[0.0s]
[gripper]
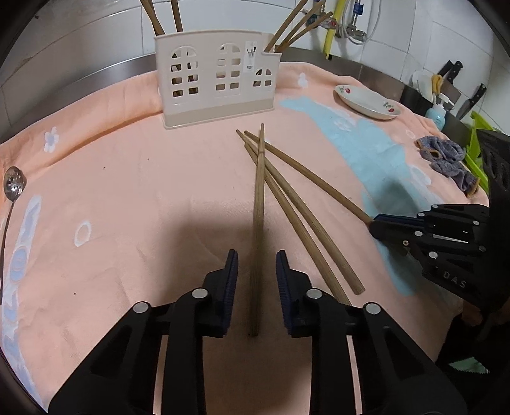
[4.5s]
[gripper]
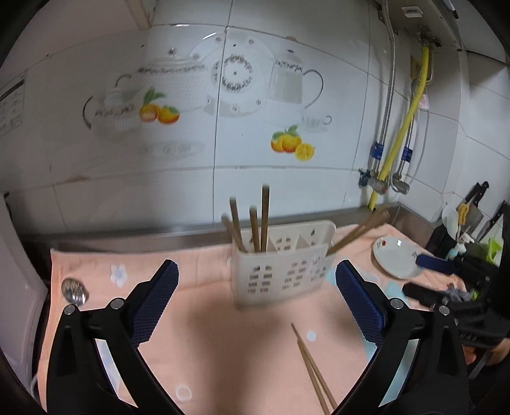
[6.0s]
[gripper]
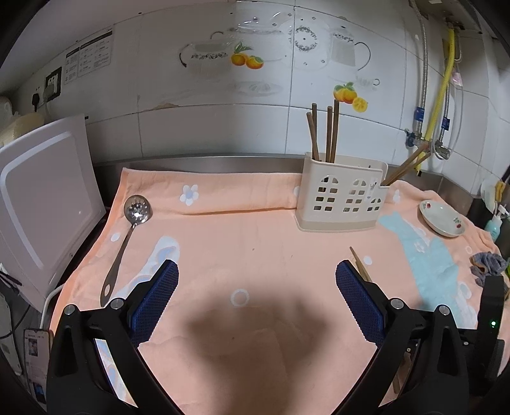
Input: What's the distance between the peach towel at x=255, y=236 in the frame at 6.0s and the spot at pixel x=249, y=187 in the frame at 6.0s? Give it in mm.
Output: 108 millimeters
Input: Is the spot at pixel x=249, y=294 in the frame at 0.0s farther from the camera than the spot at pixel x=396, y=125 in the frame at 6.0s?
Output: no
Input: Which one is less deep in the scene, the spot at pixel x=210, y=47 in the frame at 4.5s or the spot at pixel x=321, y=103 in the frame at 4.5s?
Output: the spot at pixel x=210, y=47 in the frame at 4.5s
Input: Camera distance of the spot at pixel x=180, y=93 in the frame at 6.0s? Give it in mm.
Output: 331 millimeters
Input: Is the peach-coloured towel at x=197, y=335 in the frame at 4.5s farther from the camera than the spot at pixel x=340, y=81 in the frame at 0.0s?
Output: no
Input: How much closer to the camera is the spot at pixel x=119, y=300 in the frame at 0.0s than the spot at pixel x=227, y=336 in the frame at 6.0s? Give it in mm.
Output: 90 millimeters
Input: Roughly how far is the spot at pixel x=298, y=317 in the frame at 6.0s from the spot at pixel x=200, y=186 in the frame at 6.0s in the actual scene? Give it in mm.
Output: 310 millimeters
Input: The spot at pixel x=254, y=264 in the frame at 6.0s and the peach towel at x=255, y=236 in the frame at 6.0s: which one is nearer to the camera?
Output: the spot at pixel x=254, y=264 in the frame at 6.0s
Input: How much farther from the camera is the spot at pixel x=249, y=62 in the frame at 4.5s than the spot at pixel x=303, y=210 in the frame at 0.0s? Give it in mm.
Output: 86 millimeters
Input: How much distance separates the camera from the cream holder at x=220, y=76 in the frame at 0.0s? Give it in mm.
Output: 228 millimeters
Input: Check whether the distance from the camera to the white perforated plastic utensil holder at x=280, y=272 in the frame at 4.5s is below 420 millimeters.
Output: yes
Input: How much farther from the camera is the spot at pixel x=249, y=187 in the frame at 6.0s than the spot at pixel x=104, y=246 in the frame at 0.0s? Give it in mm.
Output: 279 millimeters
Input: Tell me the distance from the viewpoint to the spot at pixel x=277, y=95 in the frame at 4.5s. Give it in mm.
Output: 299 millimeters
